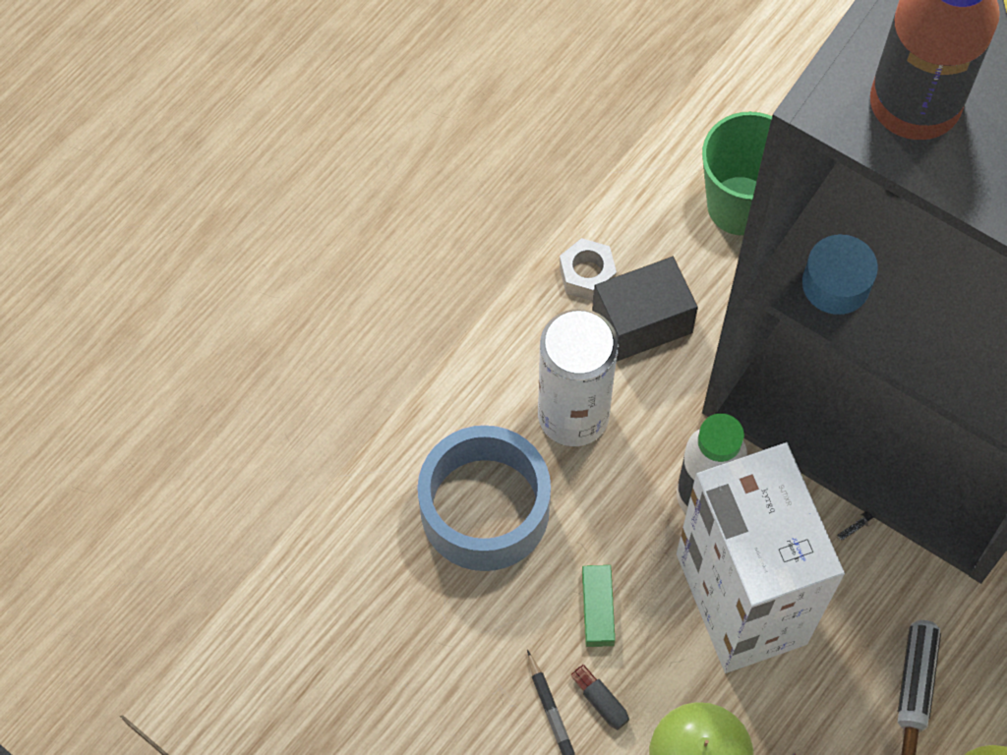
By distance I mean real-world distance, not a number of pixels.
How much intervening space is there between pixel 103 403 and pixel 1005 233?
4.958 ft

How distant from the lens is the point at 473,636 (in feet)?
4.480

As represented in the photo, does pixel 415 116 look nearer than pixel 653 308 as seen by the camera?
No

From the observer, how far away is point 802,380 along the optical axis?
1429mm

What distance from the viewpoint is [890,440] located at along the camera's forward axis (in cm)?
141.0

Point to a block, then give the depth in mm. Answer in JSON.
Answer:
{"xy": [646, 307], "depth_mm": 1412}

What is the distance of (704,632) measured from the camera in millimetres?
1366

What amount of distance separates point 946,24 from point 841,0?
25.51 inches

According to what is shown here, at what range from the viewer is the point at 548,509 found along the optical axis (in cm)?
136.8

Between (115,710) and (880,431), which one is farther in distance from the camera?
(115,710)

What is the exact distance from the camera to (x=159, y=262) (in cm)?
239.2

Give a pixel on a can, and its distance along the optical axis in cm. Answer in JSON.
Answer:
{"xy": [576, 377], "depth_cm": 130.0}

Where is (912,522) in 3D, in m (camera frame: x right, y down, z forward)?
(0.293, 0.104, 1.386)

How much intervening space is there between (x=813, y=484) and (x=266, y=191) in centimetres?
119.0

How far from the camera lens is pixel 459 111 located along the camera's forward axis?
2474 millimetres

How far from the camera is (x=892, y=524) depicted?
4.554 ft

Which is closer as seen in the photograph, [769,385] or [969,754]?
[969,754]

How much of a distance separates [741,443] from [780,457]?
0.064 metres

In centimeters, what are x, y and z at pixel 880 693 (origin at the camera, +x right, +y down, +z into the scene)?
(26.3, 22.1, 134.8)
